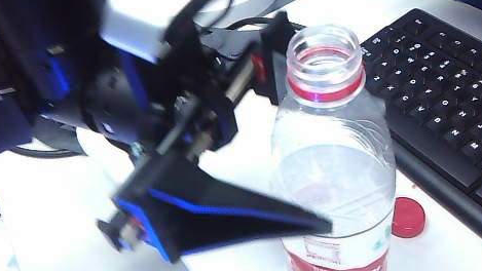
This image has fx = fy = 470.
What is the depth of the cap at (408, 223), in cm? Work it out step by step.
True span ≈ 3.1 cm
Opposite edges: (406, 238), (412, 200)
Apparent span = √((412 - 406)² + (238 - 200)²) = 38 px
Distance from the camera = focal length · true span / apparent span = 470 · 3.1 / 38 = 38.3 cm
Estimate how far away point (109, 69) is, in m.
0.25
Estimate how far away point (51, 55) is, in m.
0.24
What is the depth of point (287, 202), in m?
0.21
